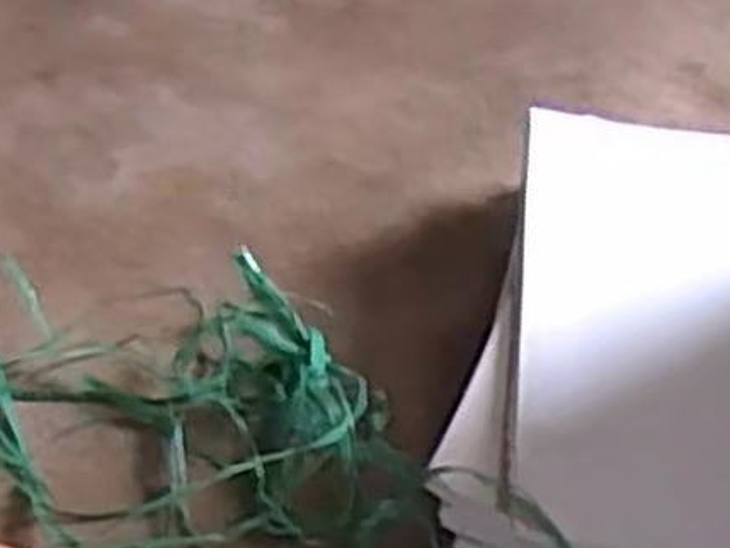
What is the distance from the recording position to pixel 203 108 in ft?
2.908

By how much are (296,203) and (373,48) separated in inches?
6.74

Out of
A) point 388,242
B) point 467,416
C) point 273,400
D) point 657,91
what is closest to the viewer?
point 467,416

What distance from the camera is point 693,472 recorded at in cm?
62.0

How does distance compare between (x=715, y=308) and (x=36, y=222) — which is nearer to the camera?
(x=715, y=308)

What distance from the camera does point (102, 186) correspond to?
841mm

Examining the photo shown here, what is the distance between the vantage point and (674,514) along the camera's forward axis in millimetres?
608

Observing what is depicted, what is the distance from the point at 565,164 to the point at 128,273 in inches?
10.69

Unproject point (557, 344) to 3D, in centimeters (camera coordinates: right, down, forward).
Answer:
(9.9, 3.7, 66.7)

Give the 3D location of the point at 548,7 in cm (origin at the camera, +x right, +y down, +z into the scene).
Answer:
(13.6, -19.8, 97.3)

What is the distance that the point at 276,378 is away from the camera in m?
0.718

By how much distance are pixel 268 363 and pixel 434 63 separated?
1.006 feet

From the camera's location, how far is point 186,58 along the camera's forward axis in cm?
91.8

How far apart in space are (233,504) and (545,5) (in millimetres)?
481

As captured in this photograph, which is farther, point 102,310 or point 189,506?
point 102,310

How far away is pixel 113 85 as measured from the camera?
0.897m

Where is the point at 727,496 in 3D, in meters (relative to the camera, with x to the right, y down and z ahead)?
(0.171, 0.105, 0.612)

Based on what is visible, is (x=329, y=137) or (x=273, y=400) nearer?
(x=273, y=400)

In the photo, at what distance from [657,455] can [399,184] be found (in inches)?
10.87

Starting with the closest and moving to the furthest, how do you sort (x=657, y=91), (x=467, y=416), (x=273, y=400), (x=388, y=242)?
1. (x=467, y=416)
2. (x=273, y=400)
3. (x=388, y=242)
4. (x=657, y=91)

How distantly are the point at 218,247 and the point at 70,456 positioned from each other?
0.172 meters

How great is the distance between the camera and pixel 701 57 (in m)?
0.946

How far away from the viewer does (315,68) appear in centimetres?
90.2
